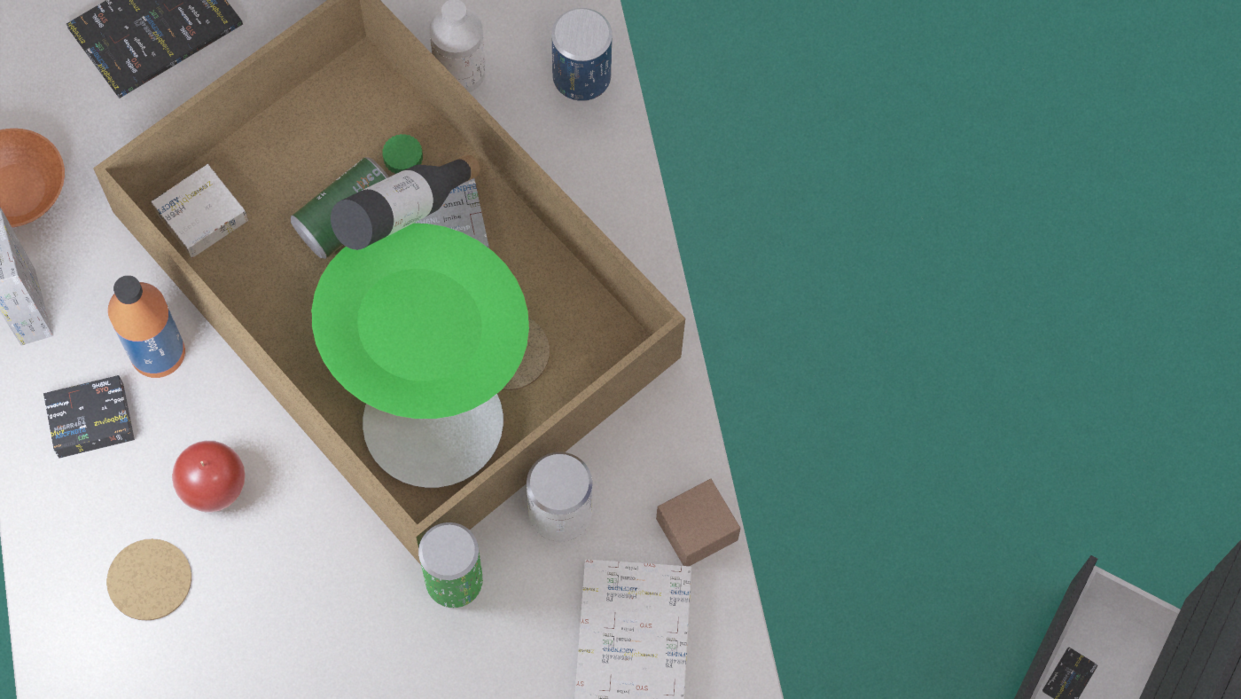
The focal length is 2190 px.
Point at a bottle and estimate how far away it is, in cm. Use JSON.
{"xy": [145, 327], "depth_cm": 247.9}
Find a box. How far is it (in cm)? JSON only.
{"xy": [199, 210], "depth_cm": 265.4}
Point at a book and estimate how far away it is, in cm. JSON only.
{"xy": [148, 35], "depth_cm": 277.0}
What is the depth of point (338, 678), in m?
2.472
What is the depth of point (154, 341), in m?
2.513
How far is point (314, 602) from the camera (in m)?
2.505
